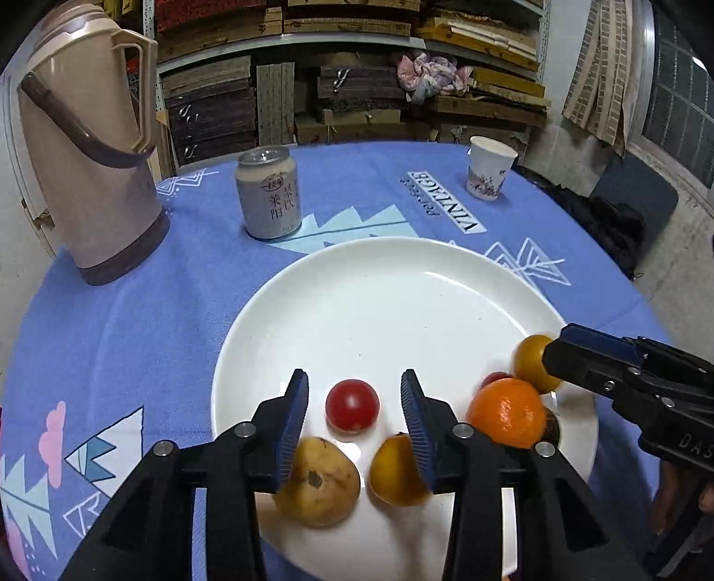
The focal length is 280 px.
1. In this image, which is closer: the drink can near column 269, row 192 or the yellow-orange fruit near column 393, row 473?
yellow-orange fruit
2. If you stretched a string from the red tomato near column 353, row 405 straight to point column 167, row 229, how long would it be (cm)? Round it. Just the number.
34
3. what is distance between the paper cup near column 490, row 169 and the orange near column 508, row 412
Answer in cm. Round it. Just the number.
35
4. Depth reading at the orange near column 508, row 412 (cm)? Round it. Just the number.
11
